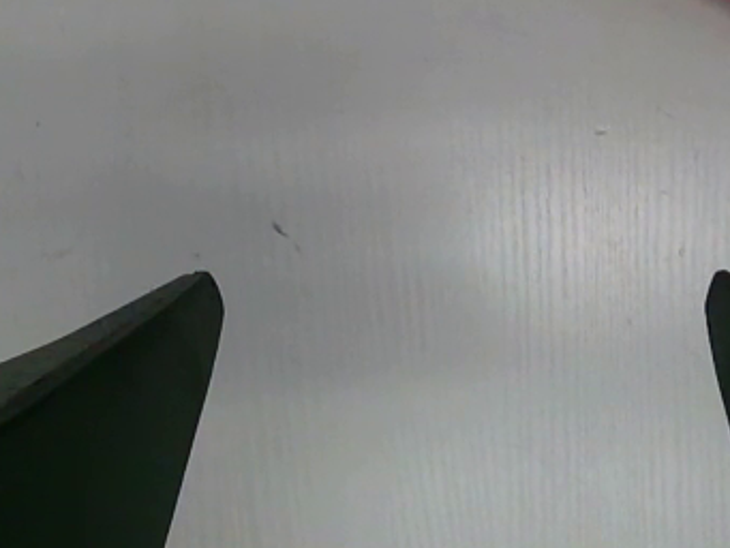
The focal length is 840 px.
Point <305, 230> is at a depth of 33.4cm.
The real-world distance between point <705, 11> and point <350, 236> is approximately 17.2cm.
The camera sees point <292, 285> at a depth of 33.6cm.
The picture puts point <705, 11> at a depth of 32.3cm.
